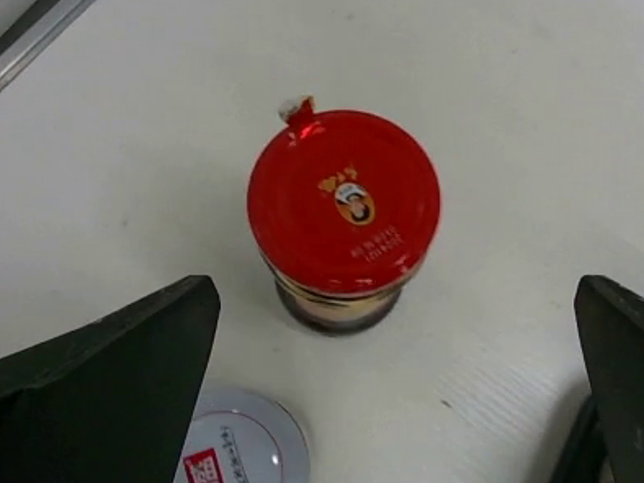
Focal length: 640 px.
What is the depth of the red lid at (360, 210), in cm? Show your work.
Real size: about 6.3 cm
Edge pixels: (257, 163), (428, 241)
Size in pixels = sqrt((428 - 257)^2 + (241 - 163)^2) = 188 px
Depth = focal length * real size / size in pixels = 640 * 6.3 / 188 = 21.4 cm
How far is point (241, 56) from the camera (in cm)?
37.3
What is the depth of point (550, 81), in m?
0.396
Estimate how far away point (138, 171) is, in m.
0.346
